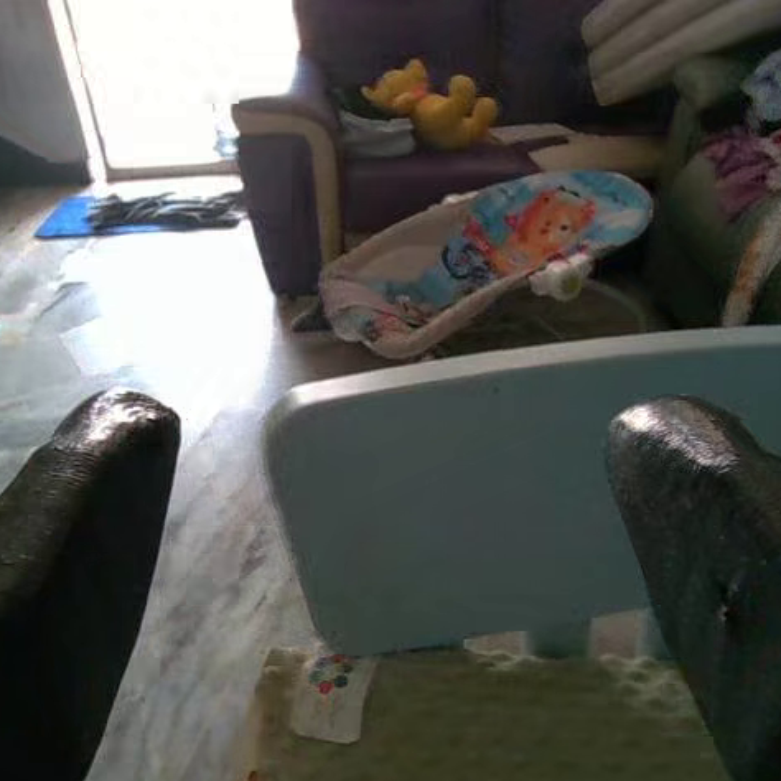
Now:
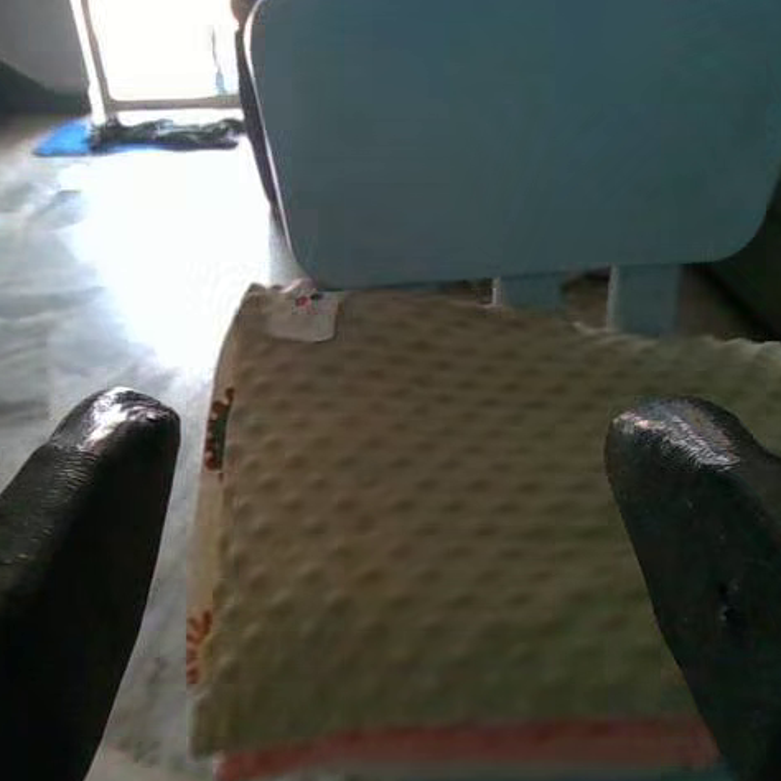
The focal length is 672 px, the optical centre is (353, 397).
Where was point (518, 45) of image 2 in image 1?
[551, 443]
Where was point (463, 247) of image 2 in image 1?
[493, 611]
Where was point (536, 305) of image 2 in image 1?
[569, 645]
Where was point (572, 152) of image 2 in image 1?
[608, 523]
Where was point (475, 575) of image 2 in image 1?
out of view
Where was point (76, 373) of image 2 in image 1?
hidden
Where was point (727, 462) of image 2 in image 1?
on the gripper
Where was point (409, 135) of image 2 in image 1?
[436, 529]
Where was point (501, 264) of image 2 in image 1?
[533, 618]
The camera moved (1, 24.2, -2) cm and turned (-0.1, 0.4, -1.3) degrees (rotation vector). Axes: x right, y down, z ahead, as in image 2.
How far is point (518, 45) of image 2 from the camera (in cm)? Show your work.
Match in image 1: (551, 443)
Lens distortion: small
With the camera's turn undone = (551, 443) rotated by (0.1, -0.4, 1.3) degrees = (545, 446)
Shift in y = 446 - 45 = 401 px
Pixels from centre = 446 - 397 = 49 px
Depth = (focal length * move down - pixels from centre * move ahead) / shift = (672 * 24.2 - 49 * (-2)) / 401 = (16262.4 - (-98)) / 401 = 16360.4 / 401 = 40.8 cm
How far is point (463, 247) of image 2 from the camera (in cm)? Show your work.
Match in image 1: (493, 611)
Lens distortion: small
With the camera's turn undone = (493, 611) rotated by (0.1, -0.4, 1.3) degrees = (483, 612)
Shift in y = 612 - 247 = 365 px
Pixels from centre = 612 - 397 = 215 px
Depth = (focal length * move down - pixels from centre * move ahead) / shift = (672 * 24.2 - 215 * (-2)) / 365 = (16262.4 - (-430)) / 365 = 16692.4 / 365 = 45.7 cm
